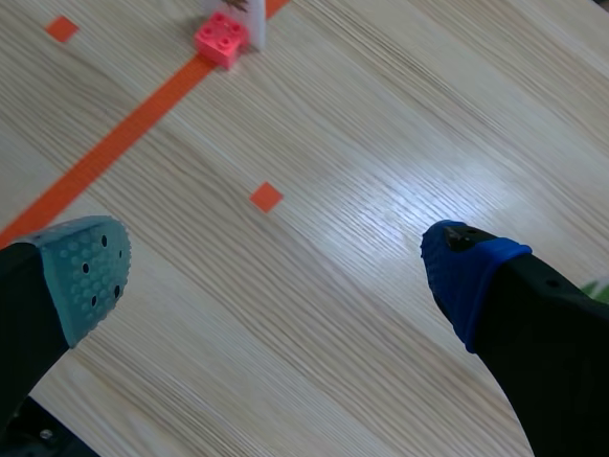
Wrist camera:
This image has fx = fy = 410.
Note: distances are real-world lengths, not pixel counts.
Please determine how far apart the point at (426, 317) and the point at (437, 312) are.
Straight line: 0.011 m.
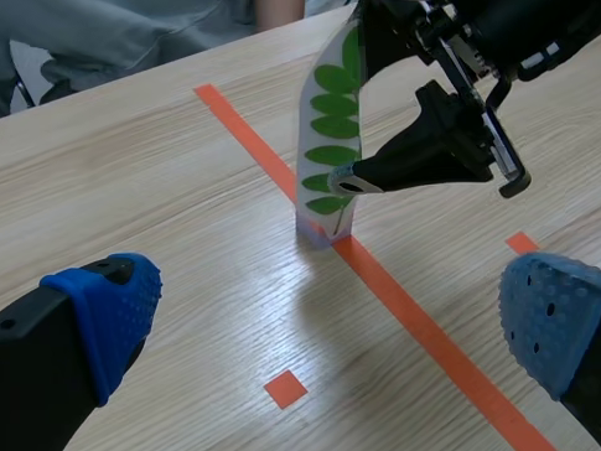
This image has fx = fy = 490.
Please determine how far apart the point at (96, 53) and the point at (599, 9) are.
Straight line: 0.572 m.
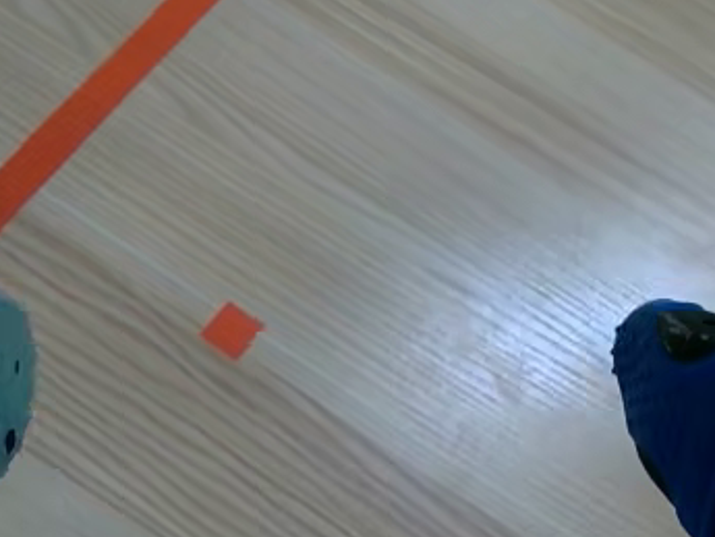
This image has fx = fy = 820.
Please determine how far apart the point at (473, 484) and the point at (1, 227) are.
Straight line: 0.232 m.
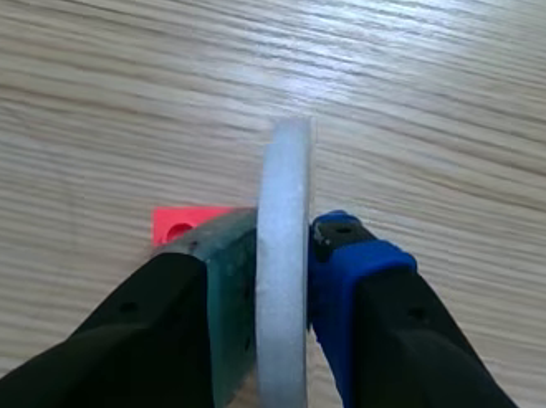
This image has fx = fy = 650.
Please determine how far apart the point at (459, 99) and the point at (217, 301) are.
Straight line: 0.127 m.
